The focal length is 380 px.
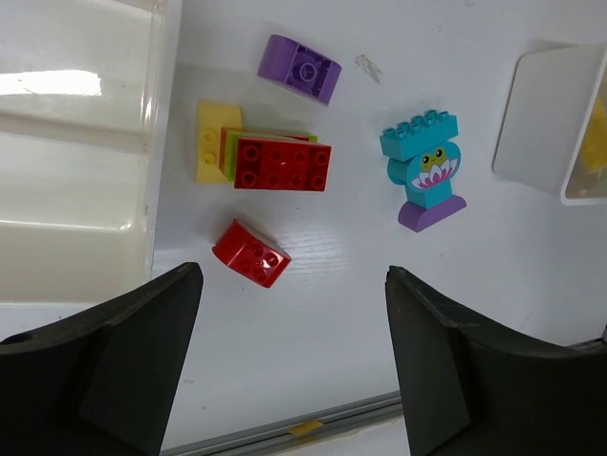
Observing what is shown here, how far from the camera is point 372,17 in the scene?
0.311 meters

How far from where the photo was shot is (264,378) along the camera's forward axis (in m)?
0.400

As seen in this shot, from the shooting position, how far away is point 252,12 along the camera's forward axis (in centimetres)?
27.6

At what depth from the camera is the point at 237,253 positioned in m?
0.297

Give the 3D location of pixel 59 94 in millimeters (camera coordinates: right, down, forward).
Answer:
(-160, -88, 245)

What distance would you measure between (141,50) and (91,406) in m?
0.247

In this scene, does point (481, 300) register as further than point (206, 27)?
Yes

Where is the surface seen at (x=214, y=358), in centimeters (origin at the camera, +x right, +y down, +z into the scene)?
(-8.8, 12.9, 36.8)

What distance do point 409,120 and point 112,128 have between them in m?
0.256

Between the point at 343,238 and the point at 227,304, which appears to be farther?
the point at 343,238

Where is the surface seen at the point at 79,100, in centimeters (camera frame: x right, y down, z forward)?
(-15.0, -8.5, 25.0)

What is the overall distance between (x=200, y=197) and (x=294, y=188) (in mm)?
96

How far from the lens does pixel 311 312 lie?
1.289 feet

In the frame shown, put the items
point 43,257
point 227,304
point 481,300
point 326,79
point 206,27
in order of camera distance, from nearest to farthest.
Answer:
point 43,257
point 206,27
point 326,79
point 227,304
point 481,300

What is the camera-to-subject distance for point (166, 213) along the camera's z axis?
0.302 metres

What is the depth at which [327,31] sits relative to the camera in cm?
30.1

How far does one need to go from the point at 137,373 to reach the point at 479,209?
0.424 meters

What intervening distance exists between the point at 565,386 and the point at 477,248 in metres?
0.446

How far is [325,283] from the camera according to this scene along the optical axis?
0.387 m

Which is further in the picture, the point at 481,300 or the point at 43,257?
the point at 481,300

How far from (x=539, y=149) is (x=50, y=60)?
1.335 feet

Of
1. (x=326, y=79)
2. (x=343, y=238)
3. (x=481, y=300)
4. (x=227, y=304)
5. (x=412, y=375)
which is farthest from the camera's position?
(x=481, y=300)

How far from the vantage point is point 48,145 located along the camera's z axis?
0.252 metres
